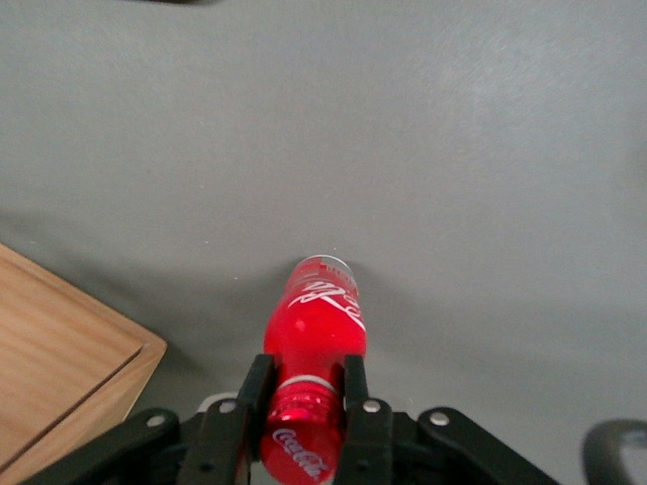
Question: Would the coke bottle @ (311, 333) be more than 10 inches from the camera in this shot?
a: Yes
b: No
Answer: b

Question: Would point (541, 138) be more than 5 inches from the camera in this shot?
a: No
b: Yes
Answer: b

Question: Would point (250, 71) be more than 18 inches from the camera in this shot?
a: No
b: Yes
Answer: a

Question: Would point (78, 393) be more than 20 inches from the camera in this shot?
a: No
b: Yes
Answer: a

